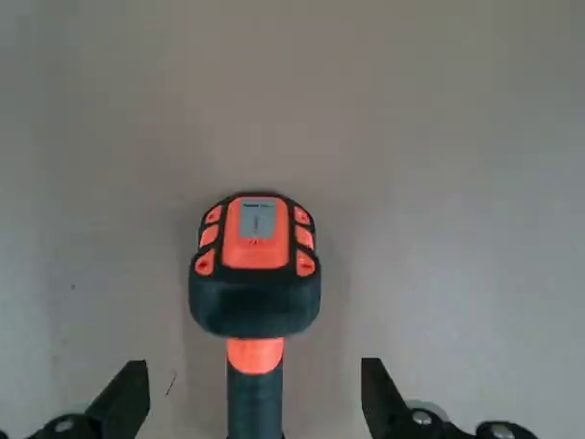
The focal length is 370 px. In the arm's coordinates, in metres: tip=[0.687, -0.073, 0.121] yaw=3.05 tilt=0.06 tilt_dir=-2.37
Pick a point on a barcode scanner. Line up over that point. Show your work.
Barcode scanner: pixel (254, 269)
Going straight down, the gripper lands at: (258, 342)
Error right in the image ≈ -0.002 m
Error up in the image ≈ 0.035 m
Image right, in the arm's axes = (cos(yaw), sin(yaw)) = (cos(3.05), sin(3.05)) = (-0.996, 0.091)
Image up, in the arm's axes = (-sin(yaw), cos(yaw)) = (-0.091, -0.996)
Move = error right · image right + error up · image up = -0.002 · (-0.996, 0.091) + 0.035 · (-0.091, -0.996) = (-0.001, -0.035) m
New position = tip + move = (0.687, -0.073) + (-0.001, -0.035) = (0.686, -0.108) m
Length of the move = √((-0.001)² + (-0.035)²) = 0.035 m
Lined up before moving (within 0.02 m)? 0.035 ≥ 0.02, so no
